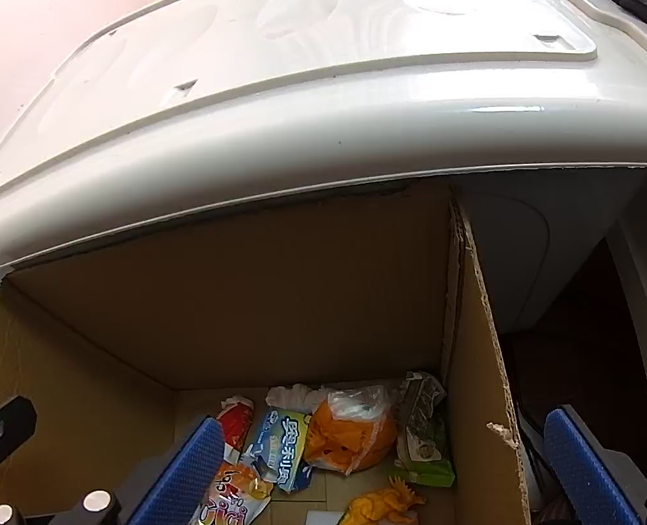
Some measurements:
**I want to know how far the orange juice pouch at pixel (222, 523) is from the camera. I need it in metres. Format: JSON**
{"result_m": 0.358}

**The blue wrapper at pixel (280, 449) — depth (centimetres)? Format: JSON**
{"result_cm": 37.5}

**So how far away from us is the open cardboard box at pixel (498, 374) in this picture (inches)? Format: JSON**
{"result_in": 5.4}

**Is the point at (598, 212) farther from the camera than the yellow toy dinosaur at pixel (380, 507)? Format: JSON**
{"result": false}

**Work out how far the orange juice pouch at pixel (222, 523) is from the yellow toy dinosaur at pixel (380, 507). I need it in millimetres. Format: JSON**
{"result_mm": 176}

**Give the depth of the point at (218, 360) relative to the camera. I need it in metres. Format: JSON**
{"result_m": 0.387}

